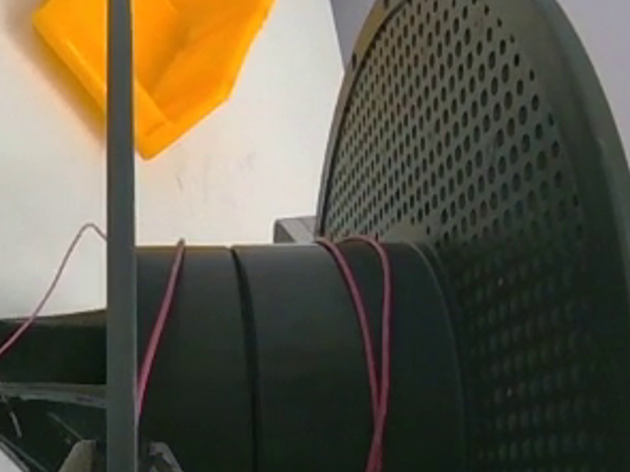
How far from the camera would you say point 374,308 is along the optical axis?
0.590 ft

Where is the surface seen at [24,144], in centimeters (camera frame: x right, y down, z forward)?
(-17.9, -5.7, 56.1)

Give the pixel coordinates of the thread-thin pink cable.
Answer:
[379, 415]

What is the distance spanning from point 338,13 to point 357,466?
2.839 ft

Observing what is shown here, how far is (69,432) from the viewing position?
1.174 ft

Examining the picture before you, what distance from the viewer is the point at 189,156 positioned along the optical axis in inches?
27.59

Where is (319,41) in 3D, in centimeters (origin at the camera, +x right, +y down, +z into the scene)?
(-0.1, -18.3, 92.9)

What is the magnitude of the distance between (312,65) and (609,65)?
0.836ft

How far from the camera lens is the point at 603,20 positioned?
88.4 cm

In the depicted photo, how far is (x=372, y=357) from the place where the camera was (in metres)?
0.174

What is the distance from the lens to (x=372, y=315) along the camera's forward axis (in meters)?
0.179

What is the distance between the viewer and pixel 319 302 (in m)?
0.178

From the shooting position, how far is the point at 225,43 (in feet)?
2.183
